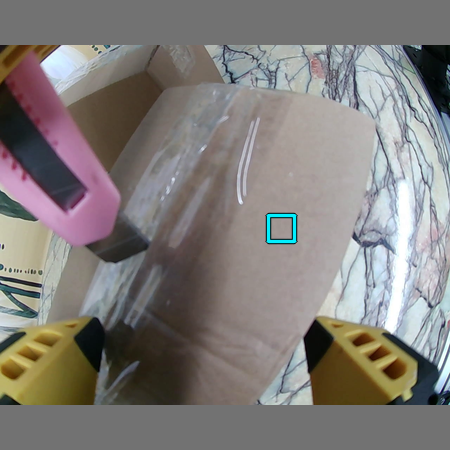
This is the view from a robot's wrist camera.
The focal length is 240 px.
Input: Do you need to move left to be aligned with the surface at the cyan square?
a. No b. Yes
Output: a.
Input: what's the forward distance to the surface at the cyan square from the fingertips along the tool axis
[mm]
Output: 9 millimeters
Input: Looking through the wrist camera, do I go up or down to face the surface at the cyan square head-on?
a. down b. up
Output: b.
